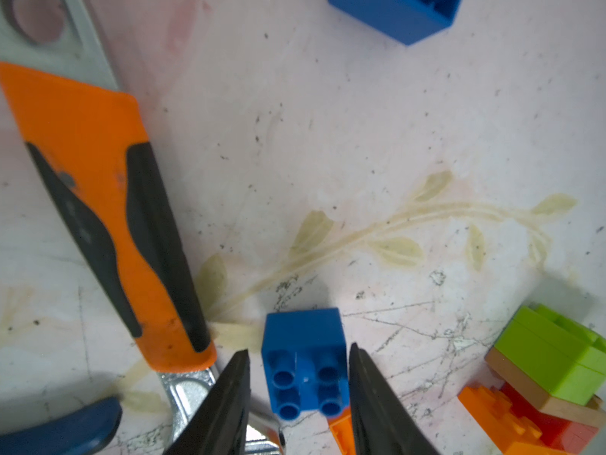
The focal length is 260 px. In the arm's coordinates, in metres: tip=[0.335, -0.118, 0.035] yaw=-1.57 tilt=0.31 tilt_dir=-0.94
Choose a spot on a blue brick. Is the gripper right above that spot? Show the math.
Blue brick: at (303, 342)
Where the gripper would land: (300, 365)
Error right in the picture ≈ 0.002 m
Error up in the picture ≈ 0.008 m
Picture right, in the arm's axes = (cos(yaw), sin(yaw)) = (cos(-1.57), sin(-1.57)) = (0.001, -1.000)
Picture up, in the arm's axes = (-sin(yaw), cos(yaw)) = (1.000, 0.001)
Move = error right × picture right + error up × picture up = 0.002 × (0.001, -1.000) + 0.008 × (1.000, 0.001) = (0.008, -0.002) m
New position = tip + move = (0.335, -0.118) + (0.008, -0.002) = (0.343, -0.120) m
Distance to move = √(0.008² + (-0.002)²) = 0.008 m
Lined up (within 0.02 m)? 0.008 < 0.02, so yes
